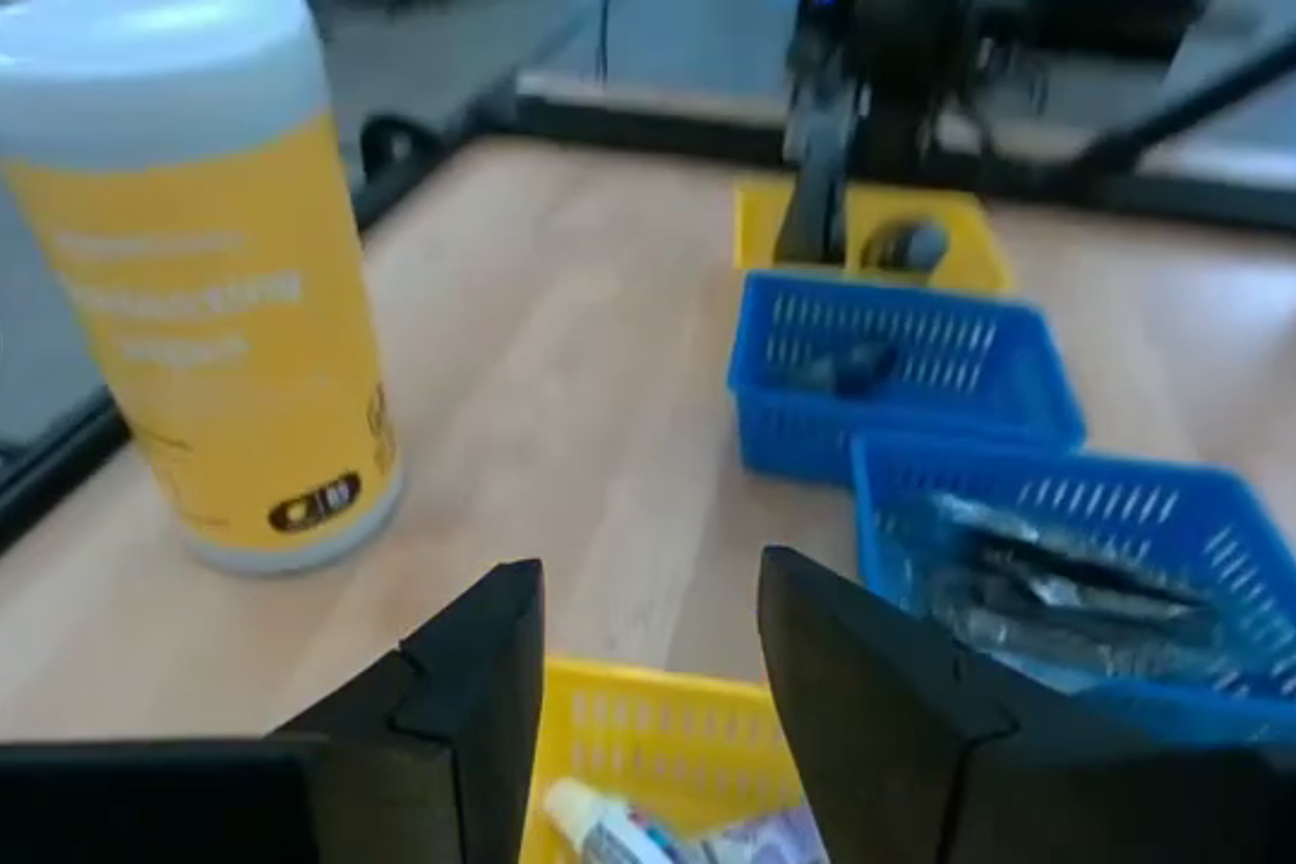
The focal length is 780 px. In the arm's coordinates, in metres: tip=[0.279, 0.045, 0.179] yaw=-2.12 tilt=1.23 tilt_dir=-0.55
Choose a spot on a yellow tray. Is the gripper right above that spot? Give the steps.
Yellow tray: pixel (661, 735)
Going straight down, the gripper lands: below the picture
Offset right in the picture ≈ 0.019 m
Offset up in the picture ≈ 0.060 m
Picture right, in the arm's axes = (cos(yaw), sin(yaw)) = (cos(-2.12), sin(-2.12)) = (-0.522, -0.853)
Picture up, in the arm's axes = (-sin(yaw), cos(yaw)) = (0.853, -0.522)
Move = offset right * picture right + offset up * picture up = 0.019 * (-0.522, -0.853) + 0.060 * (0.853, -0.522) = (0.041, -0.048) m
Target = tip + move = (0.279, 0.045) + (0.041, -0.048) = (0.320, -0.003) m
Length of the move = sqrt(0.041^2 + (-0.048)^2) = 0.063 m
Lined up (within 0.02 m)? 0.063 >= 0.02, so no
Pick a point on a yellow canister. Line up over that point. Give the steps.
Yellow canister: pixel (145, 99)
Going straight down, the gripper lands: below the picture
Offset right in the picture ≈ -0.131 m
Offset up in the picture ≈ 0.152 m
Picture right, in the arm's axes = (cos(yaw), sin(yaw)) = (cos(-2.12), sin(-2.12)) = (-0.522, -0.853)
Picture up, in the arm's axes = (-sin(yaw), cos(yaw)) = (0.853, -0.522)
Move = offset right * picture right + offset up * picture up = -0.131 * (-0.522, -0.853) + 0.152 * (0.853, -0.522) = (0.198, 0.032) m
Target = tip + move = (0.279, 0.045) + (0.198, 0.032) = (0.477, 0.077) m
Length of the move = sqrt(0.198^2 + 0.032^2) = 0.201 m
Lined up to begin with (within 0.02 m)? 0.201 >= 0.02, so no
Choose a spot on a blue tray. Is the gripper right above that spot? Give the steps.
Blue tray: pixel (1174, 514)
Going straight down, the gripper lands: below the picture
Offset right in the picture ≈ 0.234 m
Offset up in the picture ≈ 0.150 m
Picture right, in the arm's axes = (cos(yaw), sin(yaw)) = (cos(-2.12), sin(-2.12)) = (-0.522, -0.853)
Picture up, in the arm's axes = (-sin(yaw), cos(yaw)) = (0.853, -0.522)
Move = offset right * picture right + offset up * picture up = 0.234 * (-0.522, -0.853) + 0.150 * (0.853, -0.522) = (0.006, -0.278) m
Target = tip + move = (0.279, 0.045) + (0.006, -0.278) = (0.285, -0.233) m
Length of the move = sqrt(0.006^2 + (-0.278)^2) = 0.278 m
Lined up (within 0.02 m)? 0.278 >= 0.02, so no
